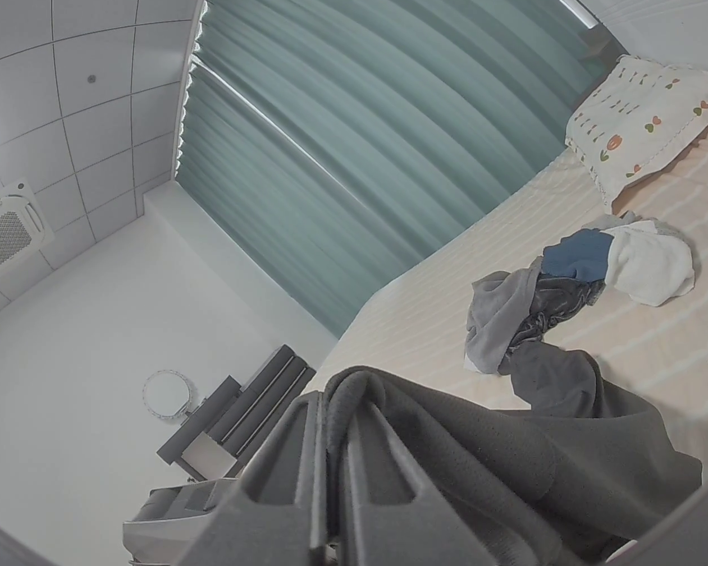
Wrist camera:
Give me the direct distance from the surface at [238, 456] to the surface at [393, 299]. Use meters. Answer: 2.20 m.
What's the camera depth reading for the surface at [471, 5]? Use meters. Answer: 0.99 m.
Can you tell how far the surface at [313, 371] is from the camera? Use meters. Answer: 3.07 m.
